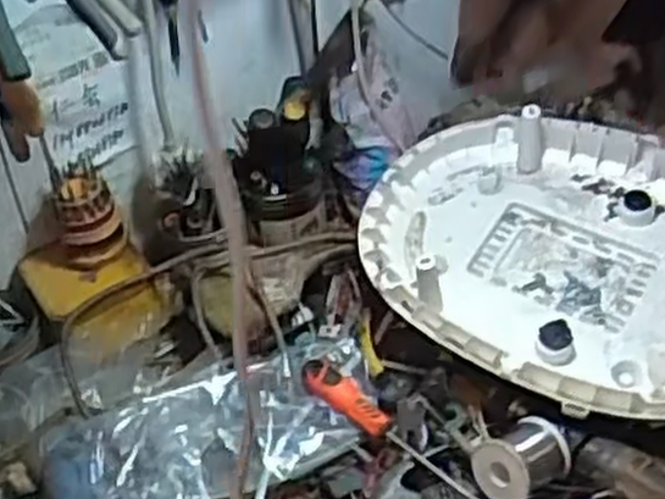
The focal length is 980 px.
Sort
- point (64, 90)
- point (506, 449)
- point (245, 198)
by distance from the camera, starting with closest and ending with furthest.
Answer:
point (506, 449)
point (64, 90)
point (245, 198)

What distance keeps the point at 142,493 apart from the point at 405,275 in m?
0.28

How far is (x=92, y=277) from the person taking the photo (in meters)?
0.81

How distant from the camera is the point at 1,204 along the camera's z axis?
80.2cm

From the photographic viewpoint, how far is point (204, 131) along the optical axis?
86.0 centimetres

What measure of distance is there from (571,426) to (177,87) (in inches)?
16.45

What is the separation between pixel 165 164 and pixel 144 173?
0.11 metres

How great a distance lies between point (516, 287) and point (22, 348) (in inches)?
16.21

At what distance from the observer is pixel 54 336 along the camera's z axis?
80.1cm

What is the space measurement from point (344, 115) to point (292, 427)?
0.945 ft

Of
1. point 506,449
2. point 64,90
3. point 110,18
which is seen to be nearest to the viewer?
point 110,18

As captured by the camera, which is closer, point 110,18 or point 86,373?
point 110,18

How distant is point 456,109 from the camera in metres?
1.04

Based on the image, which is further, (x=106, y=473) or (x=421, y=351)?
(x=421, y=351)

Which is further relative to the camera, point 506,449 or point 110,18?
point 506,449

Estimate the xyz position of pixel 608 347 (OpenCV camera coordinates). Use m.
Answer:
(0.212, 0.076, 0.769)

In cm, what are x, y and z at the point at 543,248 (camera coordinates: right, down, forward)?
(17.8, -0.1, 84.0)

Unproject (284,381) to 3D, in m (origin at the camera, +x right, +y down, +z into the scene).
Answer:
(-0.038, 0.105, 0.777)

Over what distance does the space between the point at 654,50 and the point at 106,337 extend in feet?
1.83

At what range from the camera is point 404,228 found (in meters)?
0.85

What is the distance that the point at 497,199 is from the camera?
867 millimetres

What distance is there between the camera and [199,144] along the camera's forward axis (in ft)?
2.86

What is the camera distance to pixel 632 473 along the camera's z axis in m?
0.69
